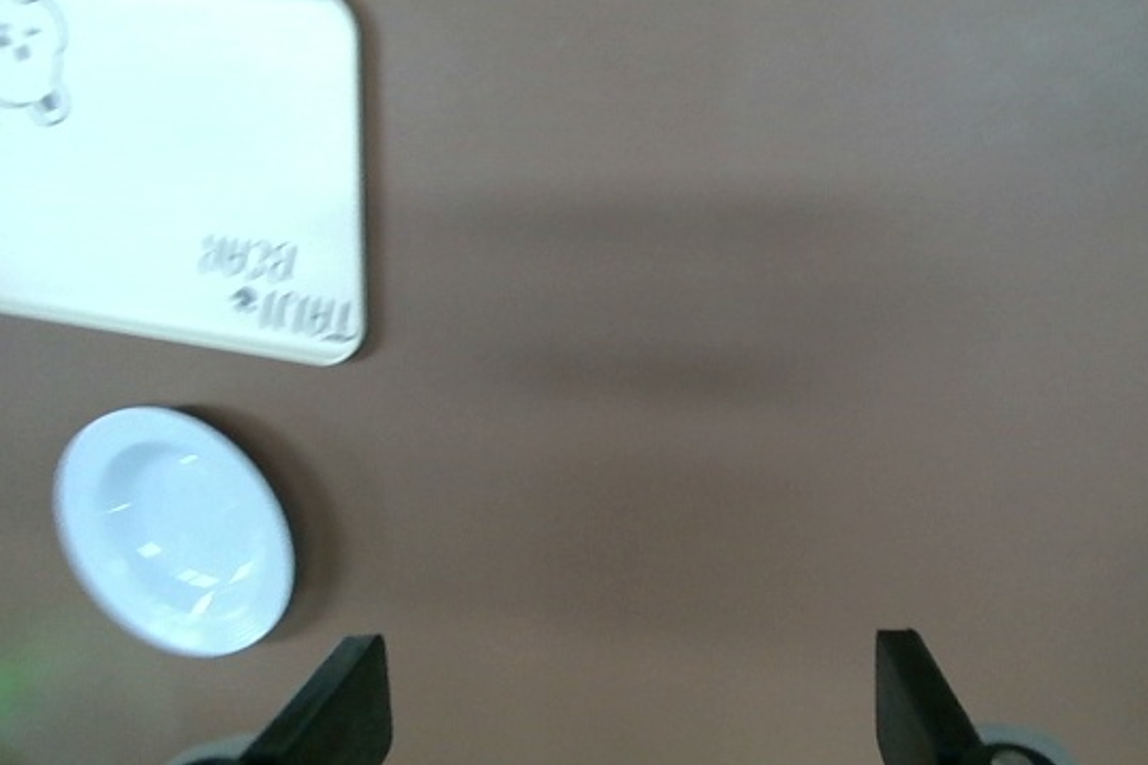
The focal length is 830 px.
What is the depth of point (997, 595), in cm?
55.1
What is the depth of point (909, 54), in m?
0.480
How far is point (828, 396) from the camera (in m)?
0.544
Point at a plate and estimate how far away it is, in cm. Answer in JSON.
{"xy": [169, 533], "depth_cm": 69.9}
